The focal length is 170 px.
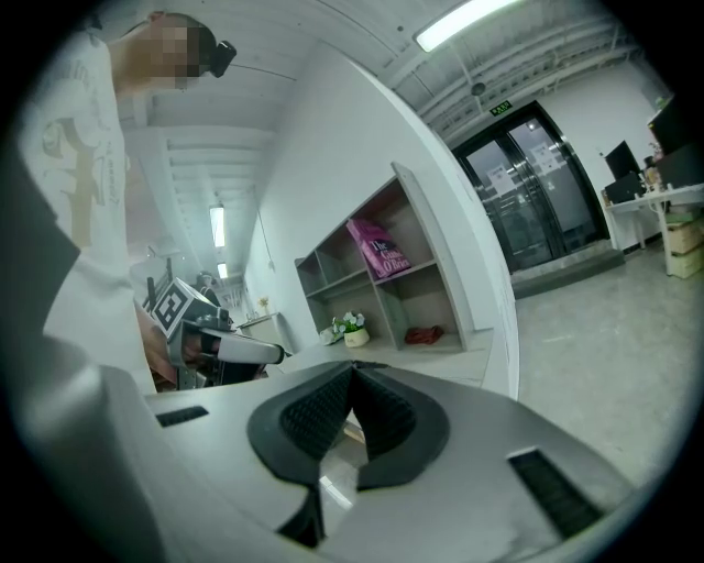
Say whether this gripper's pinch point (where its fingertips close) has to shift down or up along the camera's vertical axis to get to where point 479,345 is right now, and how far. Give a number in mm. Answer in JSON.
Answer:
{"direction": "down", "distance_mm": 147}

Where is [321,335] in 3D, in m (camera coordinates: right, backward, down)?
(-0.206, -1.048, 0.378)

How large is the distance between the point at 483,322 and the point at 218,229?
11.010 ft

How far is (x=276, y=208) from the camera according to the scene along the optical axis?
1571 millimetres

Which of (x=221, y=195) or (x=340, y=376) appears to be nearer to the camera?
(x=340, y=376)

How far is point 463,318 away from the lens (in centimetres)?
43.4

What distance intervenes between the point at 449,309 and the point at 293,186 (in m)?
1.40

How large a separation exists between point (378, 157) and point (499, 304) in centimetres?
74.5

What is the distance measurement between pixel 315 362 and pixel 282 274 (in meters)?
1.27

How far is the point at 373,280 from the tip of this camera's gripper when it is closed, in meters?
0.52

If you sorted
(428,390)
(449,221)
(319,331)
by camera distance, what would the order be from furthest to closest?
(319,331) → (449,221) → (428,390)

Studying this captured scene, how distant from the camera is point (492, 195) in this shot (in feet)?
7.46

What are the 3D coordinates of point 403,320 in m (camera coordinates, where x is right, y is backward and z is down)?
(0.211, -0.670, 0.177)

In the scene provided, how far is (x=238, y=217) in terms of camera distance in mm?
2564

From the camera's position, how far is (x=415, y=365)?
46.3cm

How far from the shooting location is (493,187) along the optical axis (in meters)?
2.22

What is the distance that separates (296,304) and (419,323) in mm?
1340

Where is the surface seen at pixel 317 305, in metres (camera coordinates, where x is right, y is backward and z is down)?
(-0.256, -1.164, 0.191)

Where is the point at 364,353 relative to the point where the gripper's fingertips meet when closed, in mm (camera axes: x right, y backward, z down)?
(59, -598, 284)

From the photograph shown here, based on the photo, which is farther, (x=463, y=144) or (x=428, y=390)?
(x=463, y=144)

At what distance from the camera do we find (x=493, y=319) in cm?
44.9

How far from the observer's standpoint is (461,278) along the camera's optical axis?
1.666 ft

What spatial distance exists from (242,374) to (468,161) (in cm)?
396.4

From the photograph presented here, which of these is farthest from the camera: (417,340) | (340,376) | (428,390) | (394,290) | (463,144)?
(463,144)

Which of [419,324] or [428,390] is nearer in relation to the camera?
[428,390]

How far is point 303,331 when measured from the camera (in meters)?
1.72

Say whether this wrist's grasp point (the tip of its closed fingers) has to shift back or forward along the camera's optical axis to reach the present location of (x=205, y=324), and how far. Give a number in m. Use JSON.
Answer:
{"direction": "forward", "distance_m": 0.059}
